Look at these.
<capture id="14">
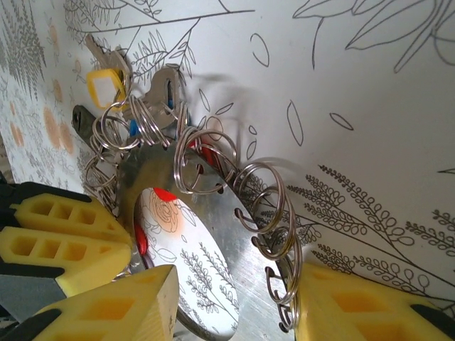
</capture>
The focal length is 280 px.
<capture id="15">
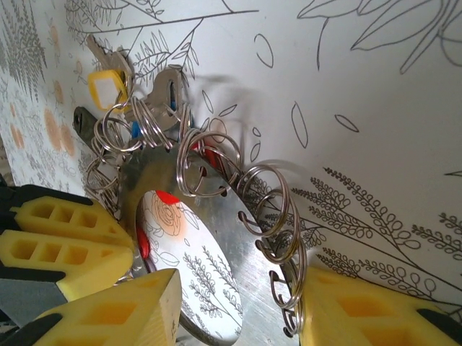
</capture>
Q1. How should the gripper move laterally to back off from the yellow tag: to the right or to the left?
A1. right

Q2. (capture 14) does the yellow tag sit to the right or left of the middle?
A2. left

